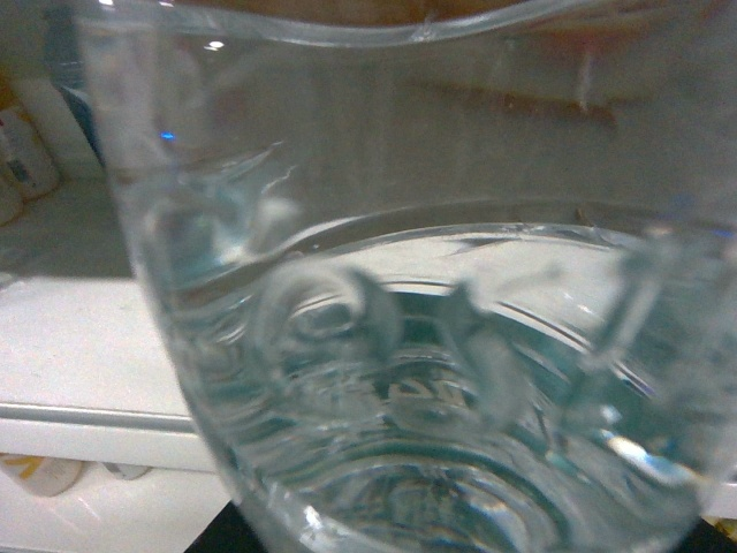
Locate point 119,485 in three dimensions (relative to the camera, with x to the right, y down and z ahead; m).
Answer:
(-0.329, 0.257, 0.582)

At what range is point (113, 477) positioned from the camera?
58.8 centimetres

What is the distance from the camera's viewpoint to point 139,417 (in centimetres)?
29.3

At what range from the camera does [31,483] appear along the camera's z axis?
21.14 inches

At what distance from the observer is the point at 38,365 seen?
0.336 meters

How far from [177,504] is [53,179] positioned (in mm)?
430

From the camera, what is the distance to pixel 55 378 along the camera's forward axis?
0.324m

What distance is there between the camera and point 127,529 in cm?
54.2

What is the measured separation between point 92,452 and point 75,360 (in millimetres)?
77

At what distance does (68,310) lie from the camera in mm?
383

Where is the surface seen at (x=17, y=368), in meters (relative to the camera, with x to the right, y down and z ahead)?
(-0.264, 0.061, 0.335)

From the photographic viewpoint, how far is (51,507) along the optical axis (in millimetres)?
570

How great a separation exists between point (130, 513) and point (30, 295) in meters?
0.309

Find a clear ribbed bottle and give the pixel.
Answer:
[404, 346]
